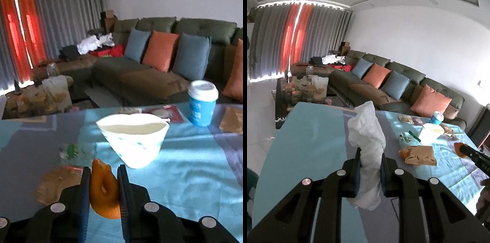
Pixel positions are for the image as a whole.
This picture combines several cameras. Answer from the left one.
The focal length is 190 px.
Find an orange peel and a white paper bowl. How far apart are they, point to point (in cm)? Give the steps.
Orange peel: at (103, 194), depth: about 9.9 cm
White paper bowl: at (133, 141), depth: about 23.8 cm
Offset across the image: about 4.3 cm
Depth offset = 23.8 - 9.9 = 13.9 cm
Straight-line distance = sqrt(offset across the image^2 + depth offset^2) = sqrt(4.3^2 + 13.9^2) = 14.5 cm
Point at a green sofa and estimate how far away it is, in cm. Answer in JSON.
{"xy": [216, 63], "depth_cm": 127.7}
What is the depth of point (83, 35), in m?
3.577
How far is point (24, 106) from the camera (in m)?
1.148
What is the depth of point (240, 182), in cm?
20.5
